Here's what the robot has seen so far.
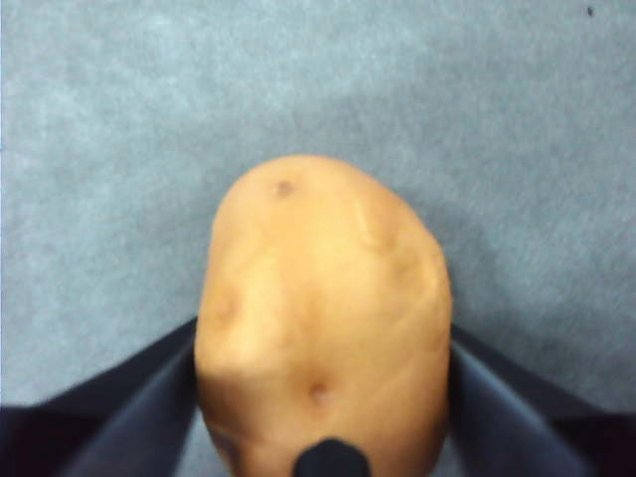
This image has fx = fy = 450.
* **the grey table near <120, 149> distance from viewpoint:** 6.3 in
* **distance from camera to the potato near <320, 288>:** 3.3 in
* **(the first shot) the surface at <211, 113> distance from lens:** 6.4 in
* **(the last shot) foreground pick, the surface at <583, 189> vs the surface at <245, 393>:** The surface at <245, 393>
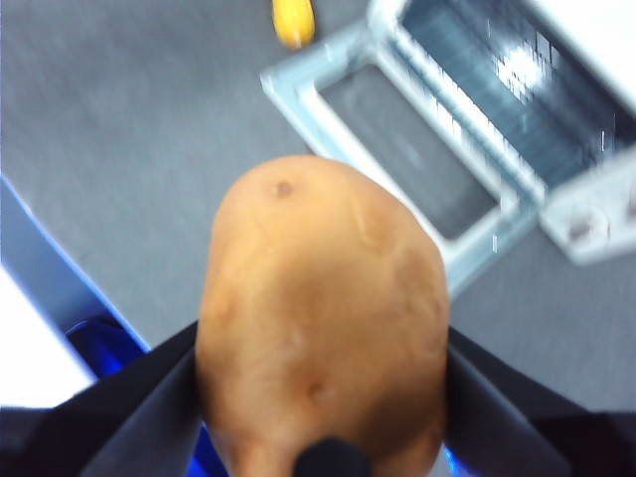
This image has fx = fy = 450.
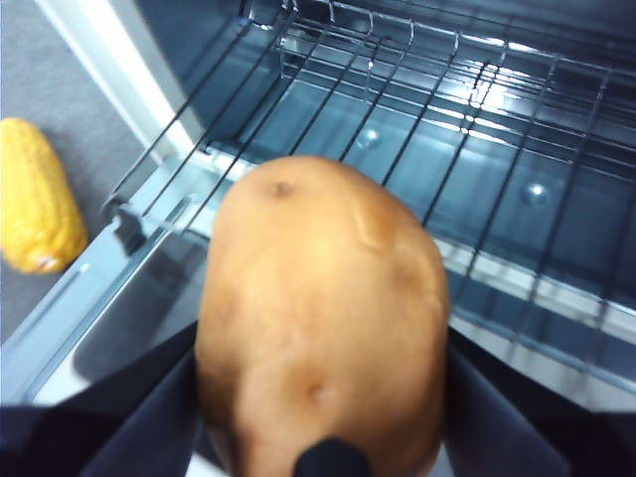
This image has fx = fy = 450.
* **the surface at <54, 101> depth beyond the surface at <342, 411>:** 11.0 in
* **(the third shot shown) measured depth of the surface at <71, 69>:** 14.7 in
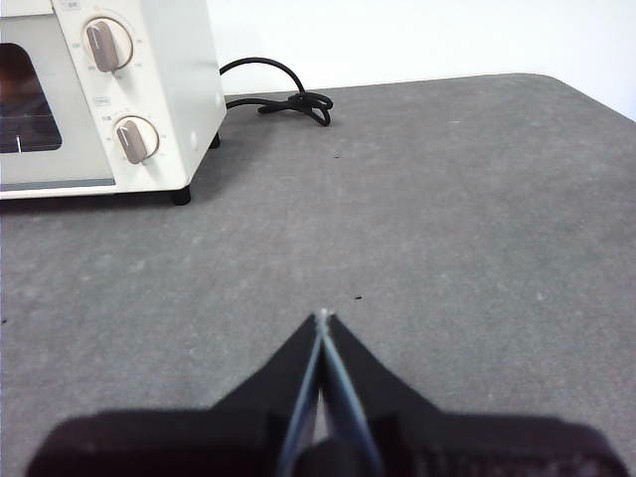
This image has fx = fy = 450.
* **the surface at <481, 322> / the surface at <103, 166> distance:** 13.2 in
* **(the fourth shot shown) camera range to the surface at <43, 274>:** 14.0 in
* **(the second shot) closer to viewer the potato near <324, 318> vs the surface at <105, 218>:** The potato near <324, 318>
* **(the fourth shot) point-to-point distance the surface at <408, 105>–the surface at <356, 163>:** 8.2 in
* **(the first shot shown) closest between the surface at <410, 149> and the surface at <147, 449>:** The surface at <147, 449>
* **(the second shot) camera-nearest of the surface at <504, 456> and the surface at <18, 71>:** The surface at <504, 456>
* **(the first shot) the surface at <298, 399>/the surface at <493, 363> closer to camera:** The surface at <298, 399>
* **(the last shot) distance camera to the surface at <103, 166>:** 15.6 in
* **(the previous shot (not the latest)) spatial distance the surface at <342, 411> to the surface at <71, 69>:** 15.8 in
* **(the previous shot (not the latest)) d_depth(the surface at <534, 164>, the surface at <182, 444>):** 5.9 in
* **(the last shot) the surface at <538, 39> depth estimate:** 28.5 in
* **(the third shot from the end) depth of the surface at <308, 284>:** 3.3 in
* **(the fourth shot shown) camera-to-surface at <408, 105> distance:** 25.9 in
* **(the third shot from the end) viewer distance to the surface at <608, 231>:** 16.8 in
